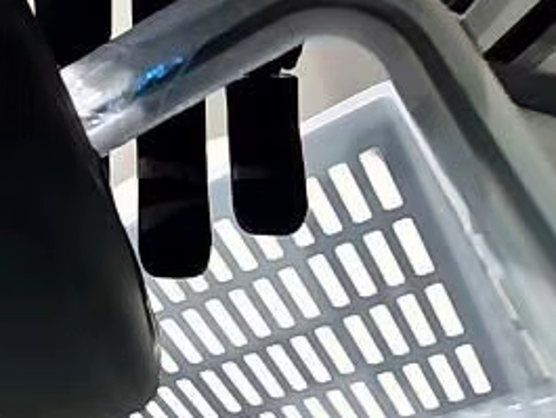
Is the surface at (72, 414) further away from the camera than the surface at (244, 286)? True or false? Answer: False
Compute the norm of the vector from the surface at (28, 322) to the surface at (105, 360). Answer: Roughly 1.3 centimeters in a straight line.
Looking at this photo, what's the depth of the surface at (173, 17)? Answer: Looks like 8.8 centimeters.
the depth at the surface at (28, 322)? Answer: Maybe 6.6 centimeters.
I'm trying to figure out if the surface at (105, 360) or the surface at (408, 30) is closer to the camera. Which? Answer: Pretty sure it's the surface at (105, 360).
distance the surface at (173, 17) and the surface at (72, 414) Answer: ~5.5 centimeters
